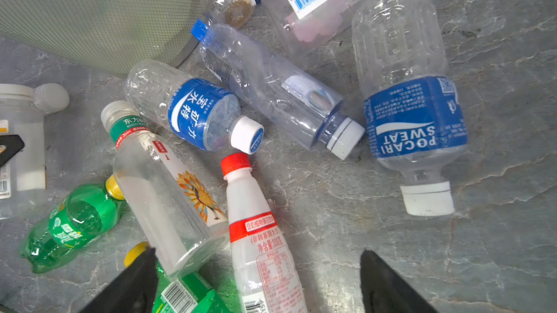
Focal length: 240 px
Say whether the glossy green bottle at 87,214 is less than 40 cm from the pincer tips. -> yes
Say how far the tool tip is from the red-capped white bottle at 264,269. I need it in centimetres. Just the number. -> 11.3
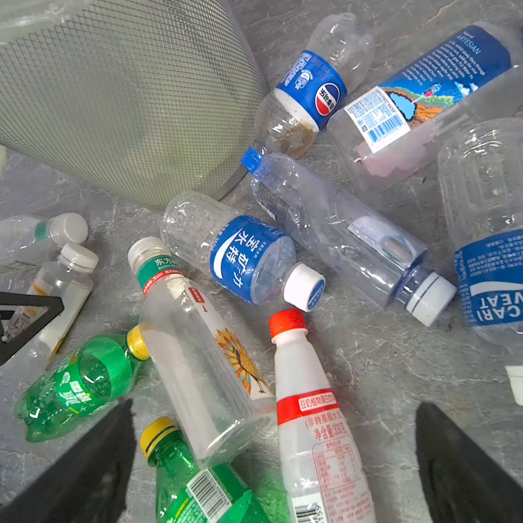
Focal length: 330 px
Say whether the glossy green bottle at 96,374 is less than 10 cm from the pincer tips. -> no
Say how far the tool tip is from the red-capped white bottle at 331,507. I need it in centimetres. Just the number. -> 14.6
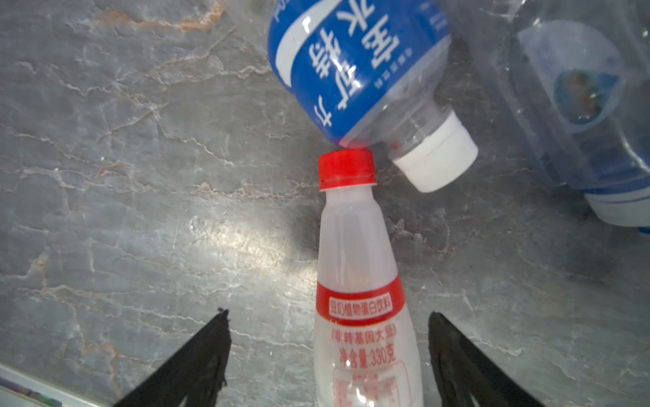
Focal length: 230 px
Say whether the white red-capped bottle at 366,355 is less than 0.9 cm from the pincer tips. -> no
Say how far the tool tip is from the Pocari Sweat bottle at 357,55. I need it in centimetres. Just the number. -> 9.5
